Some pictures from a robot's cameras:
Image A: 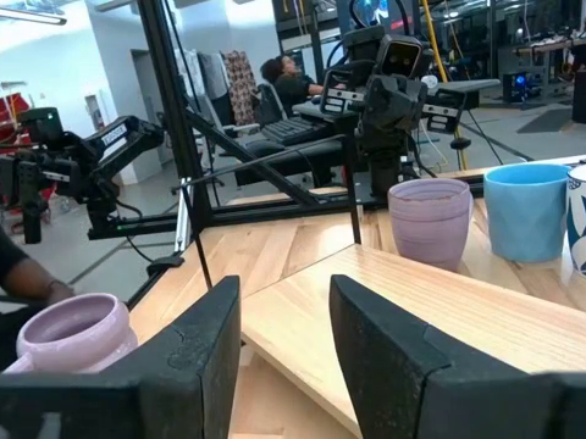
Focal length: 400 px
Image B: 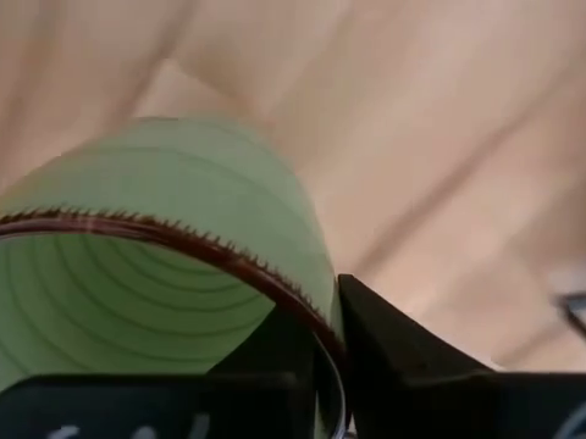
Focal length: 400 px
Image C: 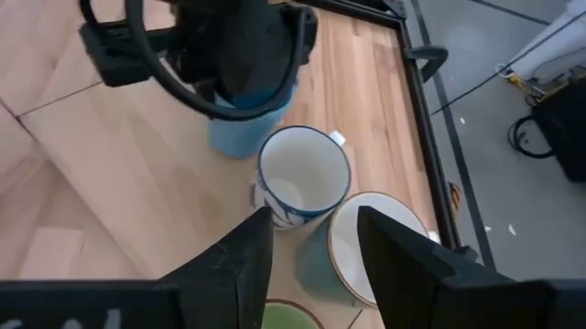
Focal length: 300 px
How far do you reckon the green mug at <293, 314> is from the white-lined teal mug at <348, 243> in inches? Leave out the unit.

2.7

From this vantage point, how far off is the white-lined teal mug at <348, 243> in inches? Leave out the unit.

9.4

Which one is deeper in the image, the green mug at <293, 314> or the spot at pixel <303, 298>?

spot at pixel <303, 298>

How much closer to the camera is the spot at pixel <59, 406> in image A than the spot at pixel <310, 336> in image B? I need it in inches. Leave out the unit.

1.5

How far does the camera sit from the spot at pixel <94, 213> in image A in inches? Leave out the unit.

30.9

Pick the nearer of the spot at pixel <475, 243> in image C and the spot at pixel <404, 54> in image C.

spot at pixel <404, 54> in image C

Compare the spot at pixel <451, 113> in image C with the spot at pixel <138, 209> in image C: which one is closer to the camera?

spot at pixel <138, 209> in image C

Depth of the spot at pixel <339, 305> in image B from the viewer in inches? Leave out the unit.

3.7

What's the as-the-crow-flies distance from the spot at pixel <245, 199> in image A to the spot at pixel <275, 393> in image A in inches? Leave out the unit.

23.1

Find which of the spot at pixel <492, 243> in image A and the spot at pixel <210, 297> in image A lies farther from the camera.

spot at pixel <492, 243> in image A

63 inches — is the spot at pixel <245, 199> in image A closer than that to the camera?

yes

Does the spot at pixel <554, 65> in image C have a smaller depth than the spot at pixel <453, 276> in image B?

no

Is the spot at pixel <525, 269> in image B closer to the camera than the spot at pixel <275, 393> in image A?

yes

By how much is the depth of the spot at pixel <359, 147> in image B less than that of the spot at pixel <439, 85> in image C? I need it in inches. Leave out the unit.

73.3

